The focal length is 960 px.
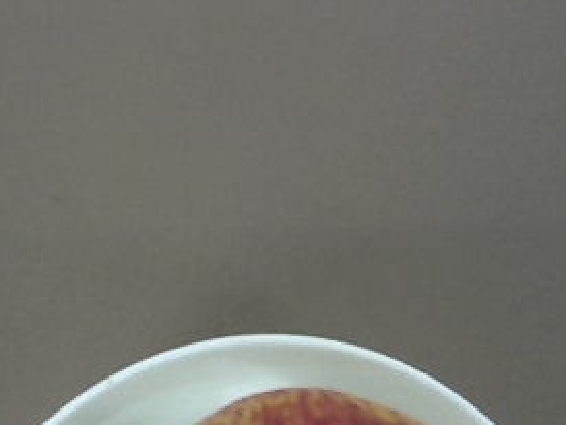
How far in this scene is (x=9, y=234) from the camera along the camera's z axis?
22.6cm

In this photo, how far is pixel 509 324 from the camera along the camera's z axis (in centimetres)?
23.4

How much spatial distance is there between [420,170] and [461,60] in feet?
0.10

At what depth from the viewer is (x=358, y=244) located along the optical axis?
9.19 inches

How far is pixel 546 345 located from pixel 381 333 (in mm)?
40

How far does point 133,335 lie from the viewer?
22.6cm

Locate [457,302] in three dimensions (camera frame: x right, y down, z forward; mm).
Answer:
(42, 21, 234)

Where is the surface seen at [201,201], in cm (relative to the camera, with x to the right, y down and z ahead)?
(-2.0, -0.3, 23.1)

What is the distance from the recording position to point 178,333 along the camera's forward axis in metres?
0.23

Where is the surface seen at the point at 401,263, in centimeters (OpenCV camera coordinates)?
(2.8, 1.2, 23.4)

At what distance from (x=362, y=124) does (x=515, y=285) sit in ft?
0.18

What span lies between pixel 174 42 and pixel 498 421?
12.0 cm

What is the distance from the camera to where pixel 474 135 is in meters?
0.24

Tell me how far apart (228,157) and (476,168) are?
6.1 centimetres

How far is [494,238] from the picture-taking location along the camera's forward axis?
0.778 feet

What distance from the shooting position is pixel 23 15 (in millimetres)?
233

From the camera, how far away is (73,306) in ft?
0.74
